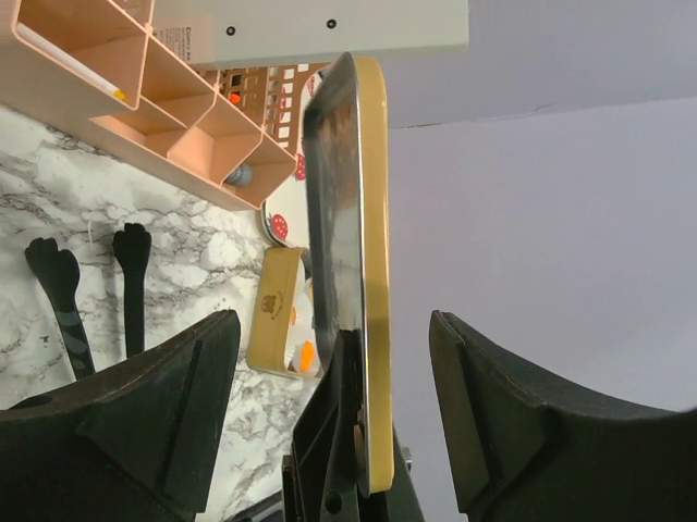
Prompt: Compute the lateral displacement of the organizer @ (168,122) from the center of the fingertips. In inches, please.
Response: left: 6.1

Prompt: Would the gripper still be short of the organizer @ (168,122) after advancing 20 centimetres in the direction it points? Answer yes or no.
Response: Yes

